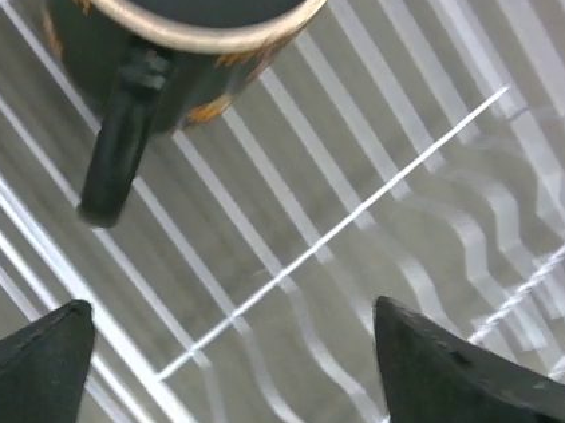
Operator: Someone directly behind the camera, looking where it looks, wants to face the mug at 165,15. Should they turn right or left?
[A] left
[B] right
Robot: A
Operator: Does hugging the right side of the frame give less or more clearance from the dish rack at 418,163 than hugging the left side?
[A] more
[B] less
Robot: B
